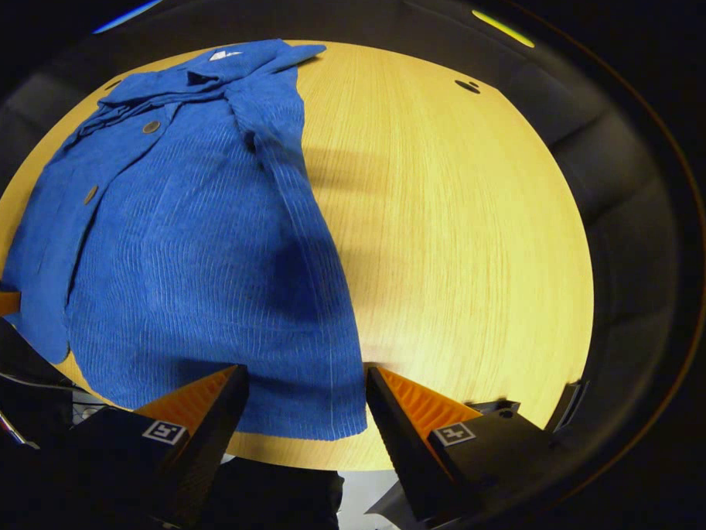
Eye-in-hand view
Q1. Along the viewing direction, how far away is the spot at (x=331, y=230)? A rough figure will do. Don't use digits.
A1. Seventeen centimetres.

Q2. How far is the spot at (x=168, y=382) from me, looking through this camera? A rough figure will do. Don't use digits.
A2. Eleven centimetres.

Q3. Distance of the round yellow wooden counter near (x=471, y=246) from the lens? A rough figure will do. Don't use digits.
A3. Eighteen centimetres.

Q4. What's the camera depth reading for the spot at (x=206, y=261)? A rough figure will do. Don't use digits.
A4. Thirteen centimetres.

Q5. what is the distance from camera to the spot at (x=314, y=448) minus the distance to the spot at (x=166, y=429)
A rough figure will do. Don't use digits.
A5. Eight centimetres.

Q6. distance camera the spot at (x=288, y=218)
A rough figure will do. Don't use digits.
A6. Fifteen centimetres.

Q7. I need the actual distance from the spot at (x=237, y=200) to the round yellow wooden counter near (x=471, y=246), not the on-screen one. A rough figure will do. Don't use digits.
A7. Eighteen centimetres.

